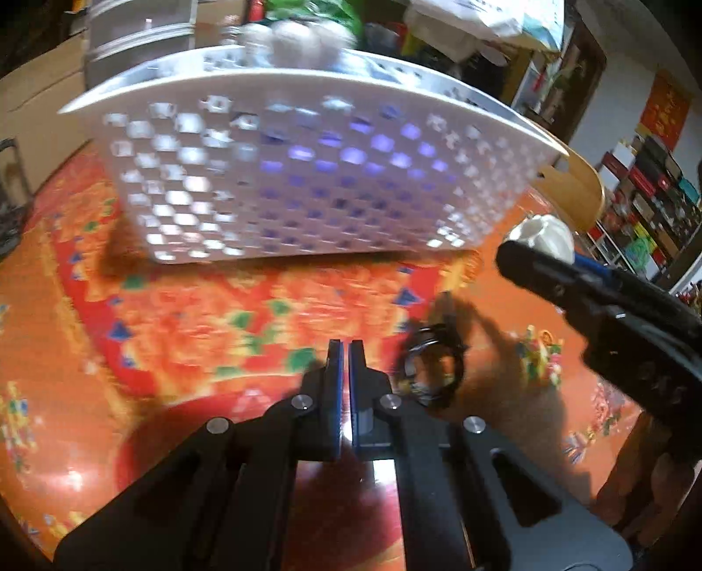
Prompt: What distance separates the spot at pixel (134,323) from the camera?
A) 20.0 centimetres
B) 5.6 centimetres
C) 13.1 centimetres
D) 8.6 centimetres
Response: C

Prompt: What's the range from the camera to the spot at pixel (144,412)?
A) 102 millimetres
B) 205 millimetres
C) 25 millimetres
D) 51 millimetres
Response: A

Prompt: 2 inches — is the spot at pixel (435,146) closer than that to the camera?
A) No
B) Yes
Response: A

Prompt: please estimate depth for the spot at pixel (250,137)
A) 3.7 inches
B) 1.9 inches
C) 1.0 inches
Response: A

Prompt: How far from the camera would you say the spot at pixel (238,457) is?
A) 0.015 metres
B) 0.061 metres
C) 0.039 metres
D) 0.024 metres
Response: B

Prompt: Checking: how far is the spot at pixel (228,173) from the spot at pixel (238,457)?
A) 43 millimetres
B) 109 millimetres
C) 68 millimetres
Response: B

